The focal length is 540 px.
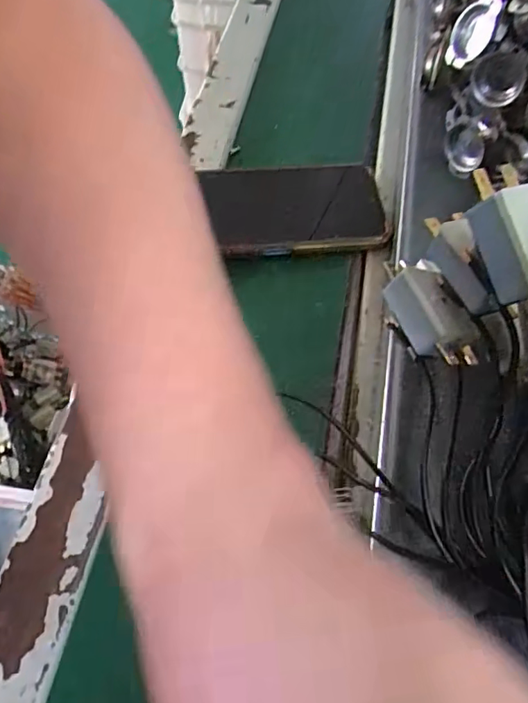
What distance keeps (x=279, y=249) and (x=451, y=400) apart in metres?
0.159

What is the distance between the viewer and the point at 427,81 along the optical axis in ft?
1.333

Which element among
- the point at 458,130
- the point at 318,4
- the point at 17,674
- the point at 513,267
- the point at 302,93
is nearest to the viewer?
the point at 513,267

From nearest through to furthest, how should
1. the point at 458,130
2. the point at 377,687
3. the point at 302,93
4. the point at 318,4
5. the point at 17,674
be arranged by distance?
the point at 377,687 < the point at 17,674 < the point at 458,130 < the point at 318,4 < the point at 302,93

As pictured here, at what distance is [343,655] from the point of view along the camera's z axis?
0.115 metres

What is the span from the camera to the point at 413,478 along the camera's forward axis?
0.235m

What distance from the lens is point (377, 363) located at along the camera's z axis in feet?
1.027

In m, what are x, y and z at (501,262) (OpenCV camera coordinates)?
(0.086, -0.032, 0.196)

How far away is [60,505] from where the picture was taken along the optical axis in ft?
0.865

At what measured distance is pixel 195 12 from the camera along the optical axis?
0.966 meters

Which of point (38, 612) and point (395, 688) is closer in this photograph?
point (395, 688)

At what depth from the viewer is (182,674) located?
4.56 inches

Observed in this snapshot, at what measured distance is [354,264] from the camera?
13.91 inches

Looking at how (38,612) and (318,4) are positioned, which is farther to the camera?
(318,4)

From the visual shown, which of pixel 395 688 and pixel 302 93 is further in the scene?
pixel 302 93

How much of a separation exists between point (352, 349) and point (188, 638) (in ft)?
0.732

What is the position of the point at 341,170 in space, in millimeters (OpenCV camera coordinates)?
(55, -128, 384)

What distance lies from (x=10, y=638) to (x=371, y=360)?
0.747 ft

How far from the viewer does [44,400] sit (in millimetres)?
857

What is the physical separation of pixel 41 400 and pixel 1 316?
216 mm

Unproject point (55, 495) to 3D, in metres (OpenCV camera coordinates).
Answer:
(-0.104, 0.072, 0.266)

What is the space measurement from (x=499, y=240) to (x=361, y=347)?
134 mm

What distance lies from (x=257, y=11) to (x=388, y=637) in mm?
596
